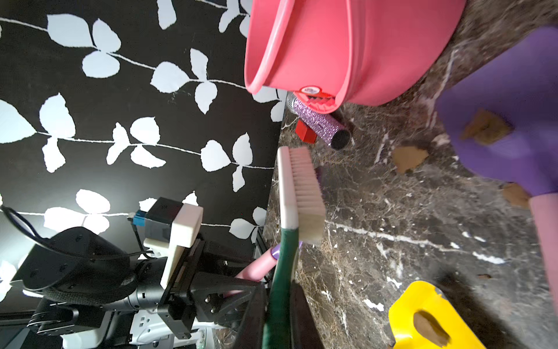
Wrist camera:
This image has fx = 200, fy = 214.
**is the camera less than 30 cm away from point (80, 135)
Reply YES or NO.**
NO

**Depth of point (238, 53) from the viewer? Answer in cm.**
Roughly 62.8 cm from the viewpoint.

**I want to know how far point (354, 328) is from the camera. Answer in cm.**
27.0 cm.

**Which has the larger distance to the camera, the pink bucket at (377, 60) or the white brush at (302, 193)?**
The pink bucket, it's more distant.

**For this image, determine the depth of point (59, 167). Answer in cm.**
That's 53.9 cm.

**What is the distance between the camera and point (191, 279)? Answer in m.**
0.219 m or so.

